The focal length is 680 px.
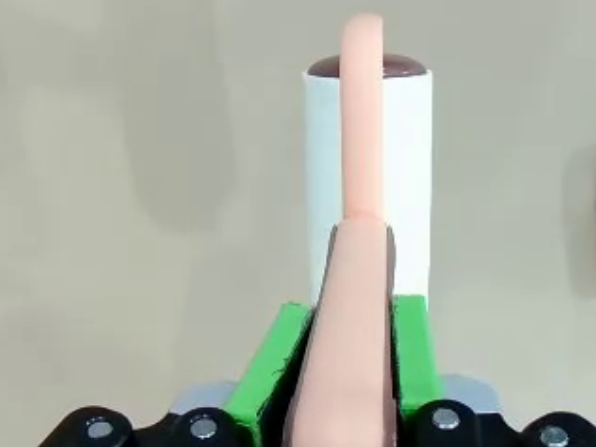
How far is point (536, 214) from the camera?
0.50 m

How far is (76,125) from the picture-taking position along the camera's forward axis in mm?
303

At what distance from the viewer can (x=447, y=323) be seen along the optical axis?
1.487 ft

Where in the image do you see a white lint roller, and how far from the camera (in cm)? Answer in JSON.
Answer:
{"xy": [406, 168], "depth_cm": 21.0}

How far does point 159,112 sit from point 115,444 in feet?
0.79

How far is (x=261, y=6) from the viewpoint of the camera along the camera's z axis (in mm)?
353

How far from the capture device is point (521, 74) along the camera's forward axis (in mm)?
484

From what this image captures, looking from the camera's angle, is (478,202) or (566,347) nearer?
(478,202)

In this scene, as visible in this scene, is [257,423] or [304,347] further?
[304,347]

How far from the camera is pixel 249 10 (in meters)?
0.35

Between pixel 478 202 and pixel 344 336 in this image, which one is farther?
pixel 478 202

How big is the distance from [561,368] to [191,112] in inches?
15.11

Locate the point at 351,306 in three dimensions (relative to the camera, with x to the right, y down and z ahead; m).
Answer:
(0.011, 0.018, 0.144)

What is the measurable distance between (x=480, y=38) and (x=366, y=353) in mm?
376

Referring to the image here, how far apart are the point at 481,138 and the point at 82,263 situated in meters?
0.28

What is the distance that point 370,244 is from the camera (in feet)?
0.54

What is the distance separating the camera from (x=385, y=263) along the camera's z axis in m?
0.16

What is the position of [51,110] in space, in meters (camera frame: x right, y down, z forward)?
(-0.112, -0.050, 0.295)
